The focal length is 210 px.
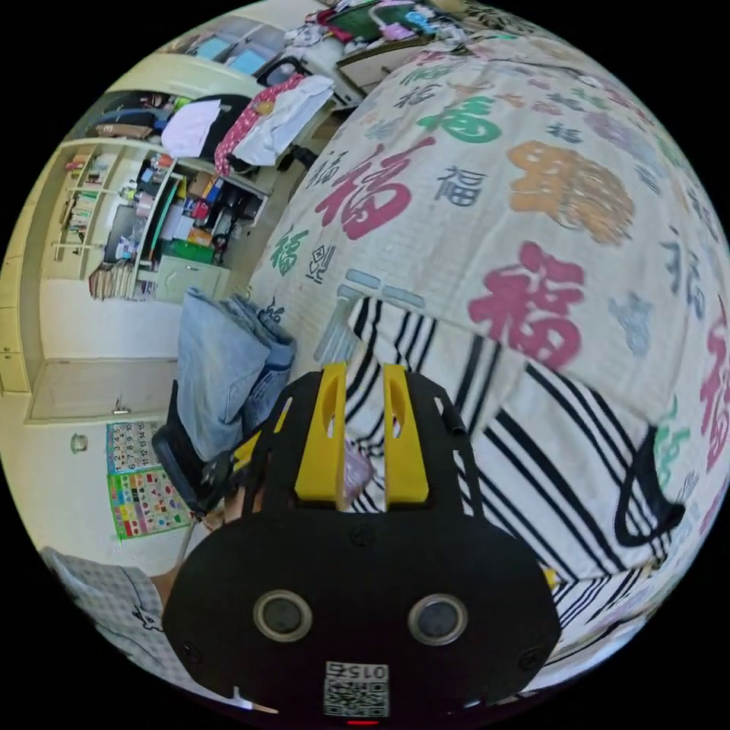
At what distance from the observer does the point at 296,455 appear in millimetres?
70

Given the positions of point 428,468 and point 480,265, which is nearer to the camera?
point 428,468

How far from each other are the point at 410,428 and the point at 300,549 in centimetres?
5.6

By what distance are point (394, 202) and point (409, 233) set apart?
0.068 m

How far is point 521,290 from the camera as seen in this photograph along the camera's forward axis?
196 mm

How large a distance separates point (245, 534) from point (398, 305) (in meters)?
0.289

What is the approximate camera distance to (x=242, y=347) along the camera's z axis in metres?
0.329

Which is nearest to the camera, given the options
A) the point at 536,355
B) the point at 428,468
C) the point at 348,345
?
the point at 428,468

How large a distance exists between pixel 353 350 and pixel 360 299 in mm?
80

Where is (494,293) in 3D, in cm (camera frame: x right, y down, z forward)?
(14.7, -9.1, 21.4)

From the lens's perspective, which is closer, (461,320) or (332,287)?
(461,320)

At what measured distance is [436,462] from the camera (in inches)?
2.68

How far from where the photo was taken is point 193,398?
38.6 centimetres

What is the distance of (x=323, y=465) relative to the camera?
67mm

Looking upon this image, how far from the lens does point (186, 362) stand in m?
0.395

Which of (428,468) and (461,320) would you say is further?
(461,320)

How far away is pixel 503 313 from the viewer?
0.210 m

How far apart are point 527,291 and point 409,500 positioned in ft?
0.817

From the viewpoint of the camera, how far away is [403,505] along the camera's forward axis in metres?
0.059

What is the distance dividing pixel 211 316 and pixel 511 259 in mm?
494

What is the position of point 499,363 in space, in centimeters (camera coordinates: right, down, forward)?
(14.6, -1.0, 21.3)

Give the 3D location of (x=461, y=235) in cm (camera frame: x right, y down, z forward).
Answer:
(12.1, -17.9, 23.2)

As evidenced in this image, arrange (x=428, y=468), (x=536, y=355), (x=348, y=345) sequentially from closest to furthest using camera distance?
(x=428, y=468), (x=536, y=355), (x=348, y=345)
